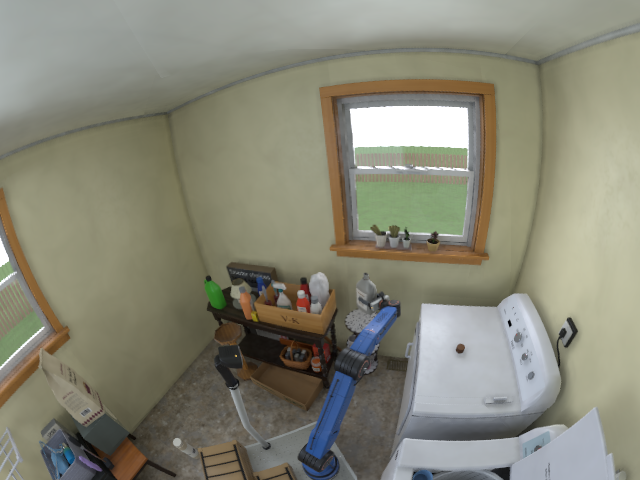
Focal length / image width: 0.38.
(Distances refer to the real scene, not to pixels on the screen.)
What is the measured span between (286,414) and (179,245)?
1783 millimetres

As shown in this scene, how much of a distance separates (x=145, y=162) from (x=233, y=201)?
0.873 meters

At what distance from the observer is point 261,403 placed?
67.86 inches

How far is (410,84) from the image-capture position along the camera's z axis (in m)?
1.083

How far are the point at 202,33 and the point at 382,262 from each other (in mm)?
1649

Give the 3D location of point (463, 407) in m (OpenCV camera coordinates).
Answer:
(0.608, 0.709, 0.734)

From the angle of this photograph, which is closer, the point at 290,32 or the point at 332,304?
the point at 290,32

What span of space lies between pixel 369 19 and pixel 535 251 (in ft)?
5.035

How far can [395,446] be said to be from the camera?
1.067m

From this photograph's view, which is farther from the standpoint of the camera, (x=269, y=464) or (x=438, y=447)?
(x=269, y=464)

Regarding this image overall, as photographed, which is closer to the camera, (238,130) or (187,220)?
(238,130)

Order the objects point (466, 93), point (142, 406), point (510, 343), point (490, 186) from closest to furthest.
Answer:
point (510, 343), point (466, 93), point (490, 186), point (142, 406)

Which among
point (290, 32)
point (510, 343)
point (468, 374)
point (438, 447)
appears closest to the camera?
point (438, 447)

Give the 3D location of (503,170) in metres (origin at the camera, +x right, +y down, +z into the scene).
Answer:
(1.074, -0.407, 1.105)

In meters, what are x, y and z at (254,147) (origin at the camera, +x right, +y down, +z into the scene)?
(-0.463, -0.654, 1.597)

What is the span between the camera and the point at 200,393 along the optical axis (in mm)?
1789

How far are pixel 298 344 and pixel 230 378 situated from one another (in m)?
1.329

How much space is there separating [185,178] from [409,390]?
2.345m

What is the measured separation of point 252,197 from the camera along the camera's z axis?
1.791 meters

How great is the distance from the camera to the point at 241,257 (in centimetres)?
212.2

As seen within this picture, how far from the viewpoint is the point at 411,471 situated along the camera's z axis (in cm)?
55.6

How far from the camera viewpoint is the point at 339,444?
1345mm

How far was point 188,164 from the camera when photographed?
1874 mm
